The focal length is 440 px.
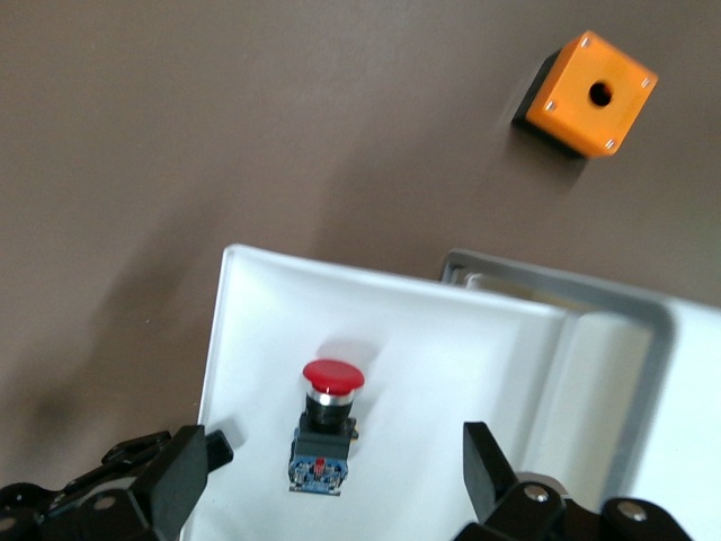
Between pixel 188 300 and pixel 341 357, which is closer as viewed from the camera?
pixel 341 357

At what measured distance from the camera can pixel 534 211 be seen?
438 millimetres

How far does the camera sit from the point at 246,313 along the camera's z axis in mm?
255

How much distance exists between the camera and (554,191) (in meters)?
0.437

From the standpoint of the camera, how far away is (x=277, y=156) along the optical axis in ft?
1.339

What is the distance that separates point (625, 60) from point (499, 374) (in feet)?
0.971

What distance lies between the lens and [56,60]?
37.8 centimetres

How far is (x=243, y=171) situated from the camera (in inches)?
16.05

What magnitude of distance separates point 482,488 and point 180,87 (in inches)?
15.92

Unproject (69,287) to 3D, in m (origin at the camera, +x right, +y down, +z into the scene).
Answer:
(-0.279, 0.015, 0.410)

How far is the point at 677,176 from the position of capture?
0.447 metres

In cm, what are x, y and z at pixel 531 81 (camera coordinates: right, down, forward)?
(16.2, -18.4, 41.8)

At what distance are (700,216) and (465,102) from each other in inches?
11.11

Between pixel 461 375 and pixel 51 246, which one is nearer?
pixel 461 375

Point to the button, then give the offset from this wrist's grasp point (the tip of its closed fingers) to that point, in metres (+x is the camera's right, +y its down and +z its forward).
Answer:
[327,428], offset (-0.010, 0.031, 0.088)

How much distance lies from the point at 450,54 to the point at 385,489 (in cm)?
37.4

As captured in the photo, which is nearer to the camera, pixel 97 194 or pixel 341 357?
pixel 341 357

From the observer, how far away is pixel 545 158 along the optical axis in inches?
16.94
